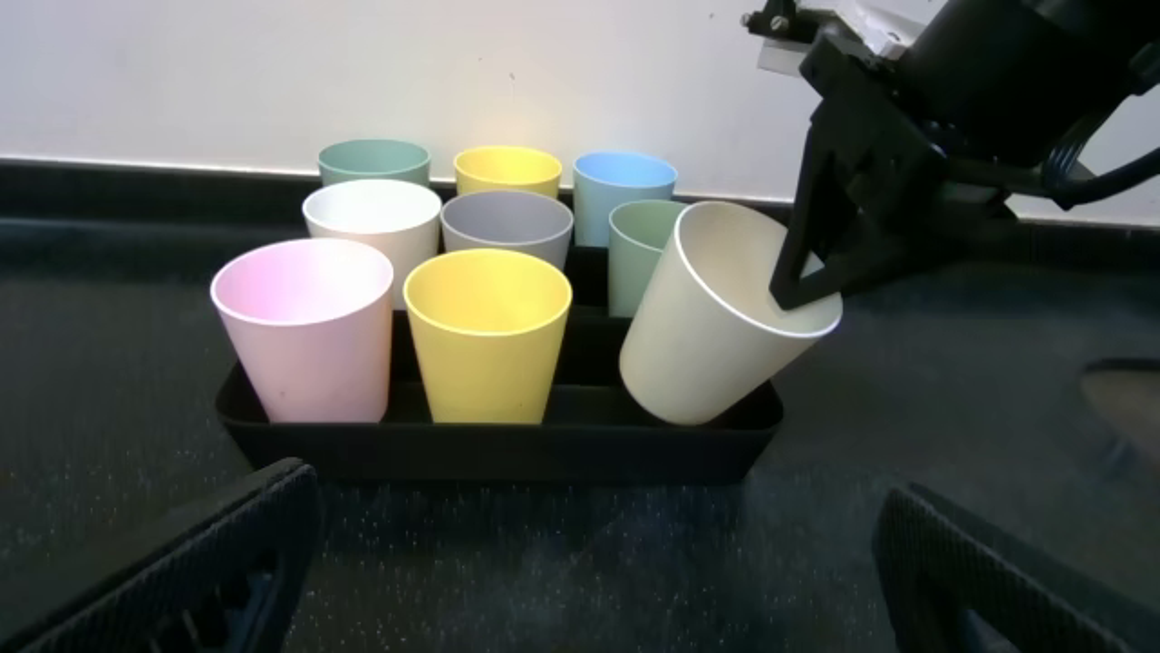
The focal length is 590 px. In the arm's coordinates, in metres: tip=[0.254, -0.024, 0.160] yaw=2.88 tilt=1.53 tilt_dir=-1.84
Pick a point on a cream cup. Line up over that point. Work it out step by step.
Cream cup: at (715, 318)
Going straight down, the gripper lands: below the image
Gap right in the image ≈ 0.054 m
Gap up in the image ≈ 0.146 m
Image right, in the arm's axes = (cos(yaw), sin(yaw)) = (cos(2.88), sin(2.88)) = (-0.966, 0.259)
Image up, in the arm's axes = (-sin(yaw), cos(yaw)) = (-0.259, -0.966)
Move = gap right × image right + gap up × image up = 0.054 × (-0.966, 0.259) + 0.146 × (-0.259, -0.966) = (-0.090, -0.127) m
Target = tip + move = (0.254, -0.024) + (-0.090, -0.127) = (0.164, -0.151) m
Distance to move = √((-0.090)² + (-0.127)²) = 0.156 m
Lined up already (within 0.02 m)? 0.156 ≥ 0.02, so no
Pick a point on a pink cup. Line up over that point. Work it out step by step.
Pink cup: at (305, 327)
Going straight down, the gripper lands: below the image
Gap right in the image ≈ -0.116 m
Gap up in the image ≈ 0.142 m
Image right, in the arm's axes = (cos(yaw), sin(yaw)) = (cos(2.88), sin(2.88)) = (-0.966, 0.259)
Image up, in the arm's axes = (-sin(yaw), cos(yaw)) = (-0.259, -0.966)
Move = gap right × image right + gap up × image up = -0.116 × (-0.966, 0.259) + 0.142 × (-0.259, -0.966) = (0.075, -0.167) m
Target = tip + move = (0.254, -0.024) + (0.075, -0.167) = (0.329, -0.191) m
Distance to move = √(0.075² + (-0.167)²) = 0.183 m
Lined up already (within 0.02 m)? 0.183 ≥ 0.02, so no
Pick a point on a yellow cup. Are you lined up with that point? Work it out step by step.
Yellow cup: at (484, 334)
Going straight down, the gripper lands: below the image
Gap right in the image ≈ -0.041 m
Gap up in the image ≈ 0.152 m
Image right, in the arm's axes = (cos(yaw), sin(yaw)) = (cos(2.88), sin(2.88)) = (-0.966, 0.259)
Image up, in the arm's axes = (-sin(yaw), cos(yaw)) = (-0.259, -0.966)
Move = gap right × image right + gap up × image up = -0.041 × (-0.966, 0.259) + 0.152 × (-0.259, -0.966) = (0.000, -0.157) m
Target = tip + move = (0.254, -0.024) + (0.000, -0.157) = (0.254, -0.181) m
Distance to move = √(0.000² + (-0.157)²) = 0.157 m
Lined up (within 0.02 m)? 0.157 ≥ 0.02, so no
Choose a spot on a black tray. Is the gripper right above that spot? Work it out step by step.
Black tray: at (490, 450)
Going straight down, the gripper lands: below the image
Gap right in the image ≈ -0.036 m
Gap up in the image ≈ 0.150 m
Image right, in the arm's axes = (cos(yaw), sin(yaw)) = (cos(2.88), sin(2.88)) = (-0.966, 0.259)
Image up, in the arm's axes = (-sin(yaw), cos(yaw)) = (-0.259, -0.966)
Move = gap right × image right + gap up × image up = -0.036 × (-0.966, 0.259) + 0.150 × (-0.259, -0.966) = (-0.004, -0.154) m
Target = tip + move = (0.254, -0.024) + (-0.004, -0.154) = (0.250, -0.178) m
Distance to move = √((-0.004)² + (-0.154)²) = 0.154 m
Lined up (within 0.02 m)? 0.154 ≥ 0.02, so no
